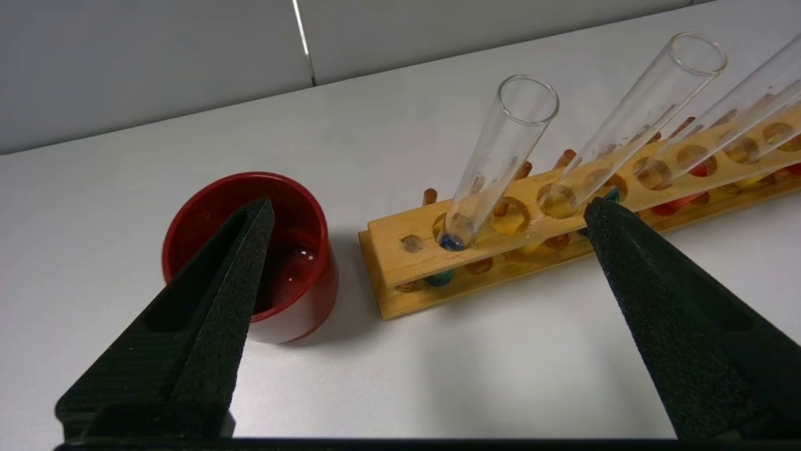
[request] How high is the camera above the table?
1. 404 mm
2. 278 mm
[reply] 2
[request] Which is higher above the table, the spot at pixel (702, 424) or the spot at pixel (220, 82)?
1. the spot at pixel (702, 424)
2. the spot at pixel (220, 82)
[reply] 1
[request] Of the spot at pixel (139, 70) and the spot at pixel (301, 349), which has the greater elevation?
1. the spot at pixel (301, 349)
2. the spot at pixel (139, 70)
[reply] 2
